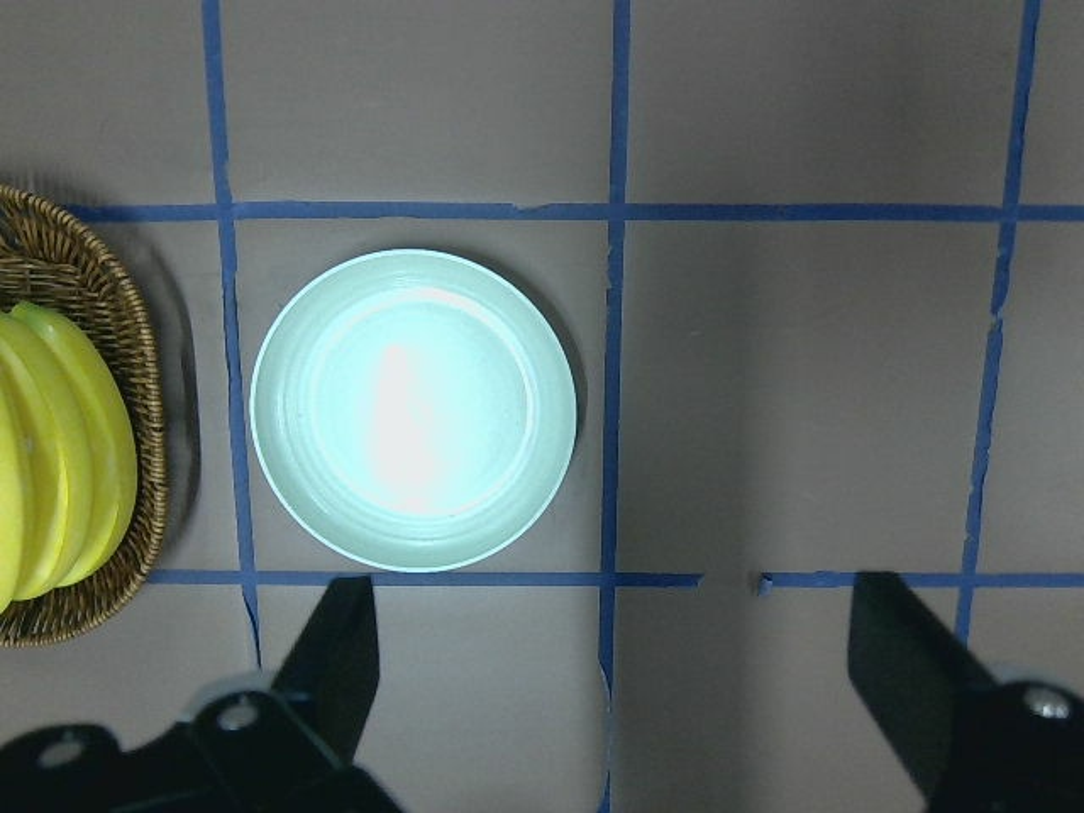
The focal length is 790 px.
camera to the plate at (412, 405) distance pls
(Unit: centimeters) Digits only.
49.5
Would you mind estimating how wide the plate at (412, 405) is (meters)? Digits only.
0.198
